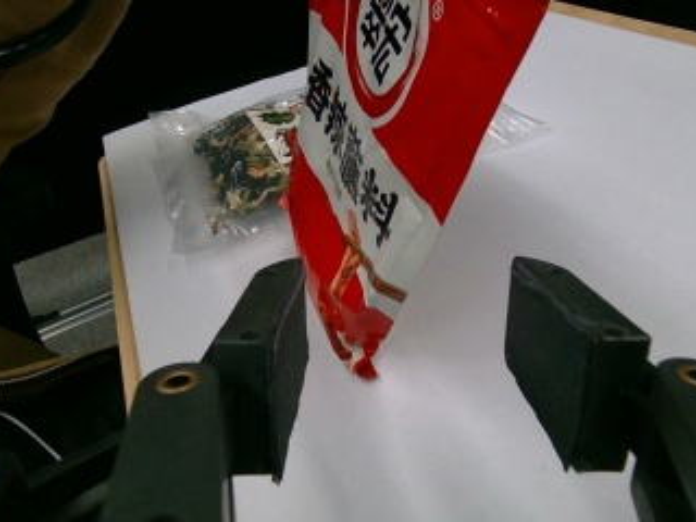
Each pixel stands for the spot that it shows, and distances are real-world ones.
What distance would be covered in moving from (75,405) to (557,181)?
0.36 m

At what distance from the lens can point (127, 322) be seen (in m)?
0.30

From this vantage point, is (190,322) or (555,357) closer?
(555,357)

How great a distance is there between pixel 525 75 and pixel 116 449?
1.467 ft

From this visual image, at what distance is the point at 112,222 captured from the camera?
38.4 centimetres

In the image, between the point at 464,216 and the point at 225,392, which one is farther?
the point at 464,216

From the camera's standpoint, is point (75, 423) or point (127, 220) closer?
point (75, 423)

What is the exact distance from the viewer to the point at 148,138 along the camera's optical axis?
1.542 ft

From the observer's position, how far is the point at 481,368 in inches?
8.40

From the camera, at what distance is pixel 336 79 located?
208 mm

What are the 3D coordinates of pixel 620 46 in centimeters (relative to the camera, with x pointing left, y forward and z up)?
(-25.6, 42.9, 20.1)

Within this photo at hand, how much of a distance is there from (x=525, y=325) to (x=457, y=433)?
0.392 feet

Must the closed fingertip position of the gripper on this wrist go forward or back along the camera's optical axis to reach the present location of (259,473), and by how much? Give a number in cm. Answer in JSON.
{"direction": "back", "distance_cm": 3.6}

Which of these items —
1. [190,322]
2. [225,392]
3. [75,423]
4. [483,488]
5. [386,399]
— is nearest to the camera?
[225,392]

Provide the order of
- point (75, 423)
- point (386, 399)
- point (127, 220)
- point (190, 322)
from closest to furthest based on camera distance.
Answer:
point (386, 399) < point (190, 322) < point (75, 423) < point (127, 220)

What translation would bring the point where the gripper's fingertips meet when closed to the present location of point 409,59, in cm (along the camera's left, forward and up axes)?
(-0.7, 4.1, 7.2)

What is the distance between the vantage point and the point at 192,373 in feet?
0.23

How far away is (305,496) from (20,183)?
382 millimetres

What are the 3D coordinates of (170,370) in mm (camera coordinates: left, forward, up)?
(26, 71, -16)

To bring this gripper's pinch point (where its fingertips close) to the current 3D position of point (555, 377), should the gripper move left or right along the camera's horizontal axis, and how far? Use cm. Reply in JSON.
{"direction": "right", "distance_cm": 2.2}

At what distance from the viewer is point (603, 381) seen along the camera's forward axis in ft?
0.23

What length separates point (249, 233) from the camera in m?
0.32

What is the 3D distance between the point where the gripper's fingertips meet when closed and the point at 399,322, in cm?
13.4

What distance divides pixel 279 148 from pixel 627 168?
24.0 cm

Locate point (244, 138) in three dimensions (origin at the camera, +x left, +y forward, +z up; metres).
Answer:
(0.081, 0.375, 0.097)

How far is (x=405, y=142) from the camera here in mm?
159

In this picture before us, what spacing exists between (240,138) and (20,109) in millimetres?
145
